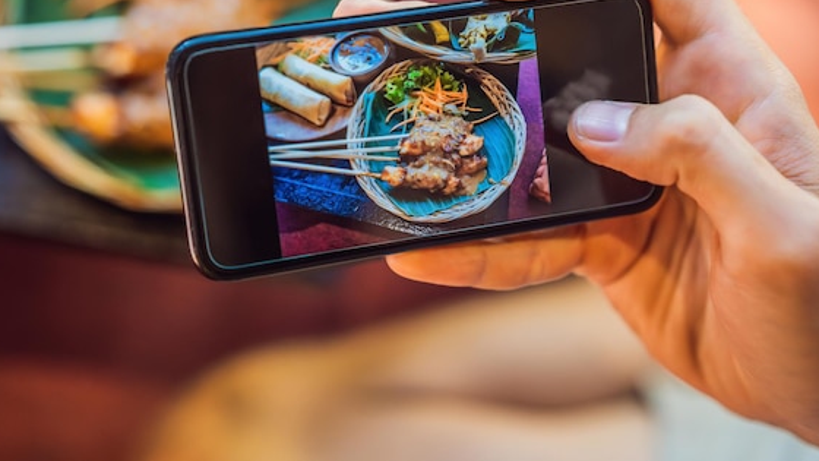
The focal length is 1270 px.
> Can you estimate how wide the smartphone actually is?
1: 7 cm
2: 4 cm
1
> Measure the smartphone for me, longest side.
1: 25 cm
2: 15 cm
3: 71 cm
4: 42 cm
2
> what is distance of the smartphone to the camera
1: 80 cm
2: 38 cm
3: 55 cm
2
